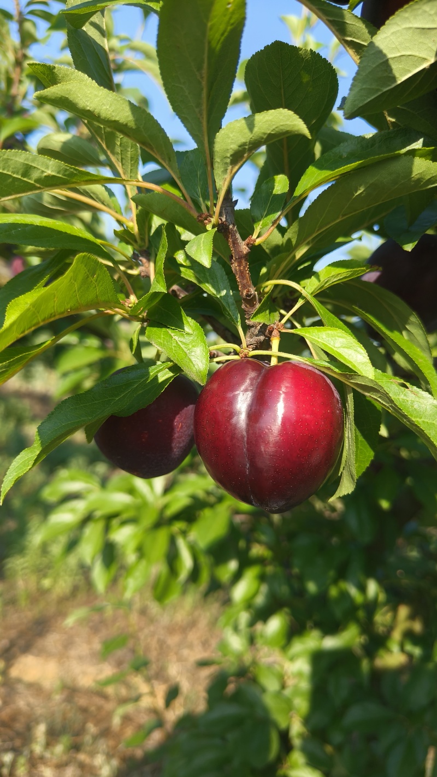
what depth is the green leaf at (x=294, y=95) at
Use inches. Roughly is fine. 12 inches
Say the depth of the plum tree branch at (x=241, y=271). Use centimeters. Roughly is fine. 29 centimeters
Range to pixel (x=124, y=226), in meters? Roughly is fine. 0.34 meters
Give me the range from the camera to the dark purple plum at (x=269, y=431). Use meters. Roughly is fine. 0.27 meters
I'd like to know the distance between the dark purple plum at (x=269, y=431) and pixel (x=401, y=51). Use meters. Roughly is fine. 0.15 meters
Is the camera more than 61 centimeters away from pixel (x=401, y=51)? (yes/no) no
